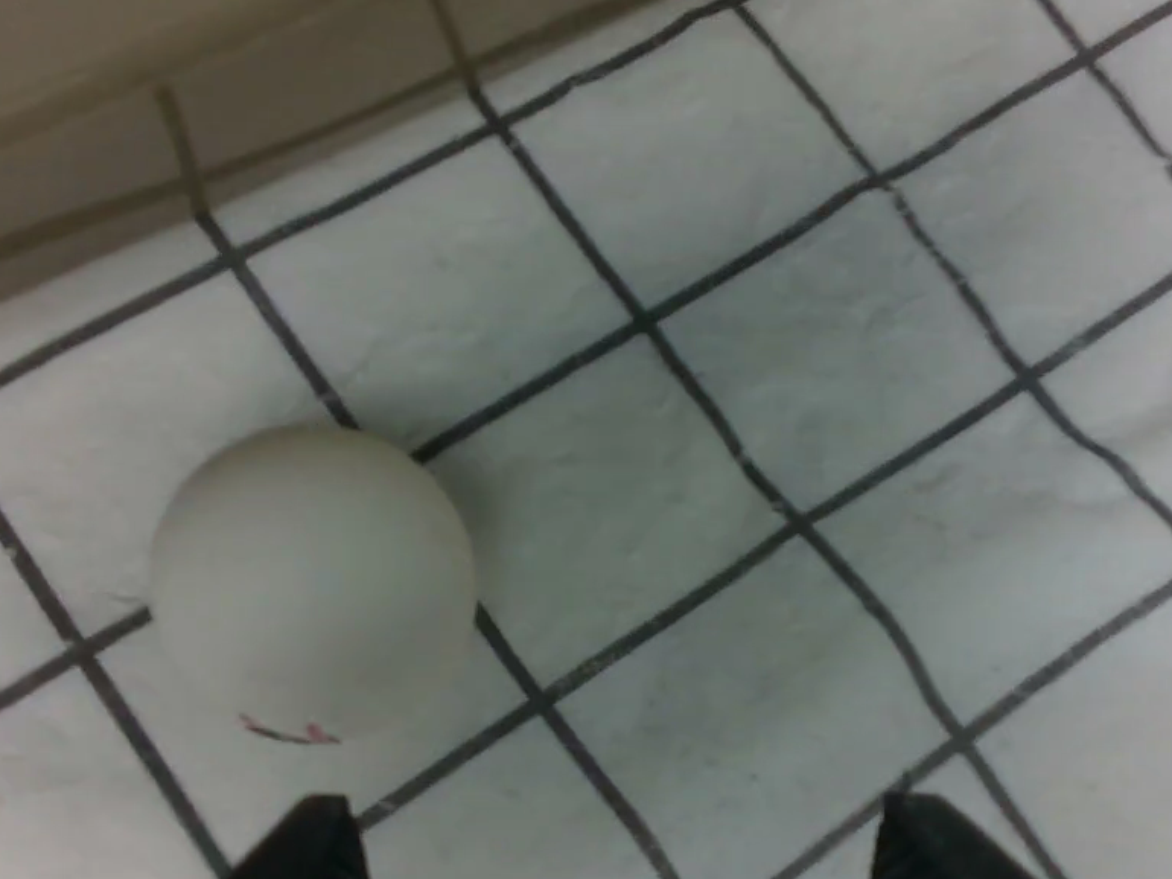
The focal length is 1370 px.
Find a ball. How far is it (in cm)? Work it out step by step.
Pixel: (332, 622)
Opposite edges: (200, 467), (431, 698)
Apparent size = sqrt((431 - 200)**2 + (698 - 467)**2) = 327 px
Actual size ~ 4.2 cm
Distance = focal length * actual size / apparent size = 1370 * 4.2 / 327 = 17.6 cm
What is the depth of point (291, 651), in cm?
16.3
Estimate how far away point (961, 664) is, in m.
0.206
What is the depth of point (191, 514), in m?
0.173
